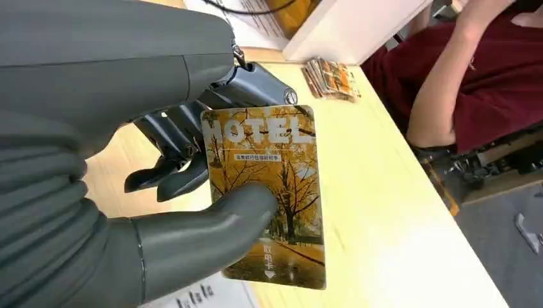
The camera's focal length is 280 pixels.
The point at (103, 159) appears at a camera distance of 0.197 m.
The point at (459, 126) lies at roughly 0.539 m from the camera.
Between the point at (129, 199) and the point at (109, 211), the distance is 0.014 m.
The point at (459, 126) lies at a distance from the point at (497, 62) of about 0.140 m.
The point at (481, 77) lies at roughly 0.547 m from the camera.
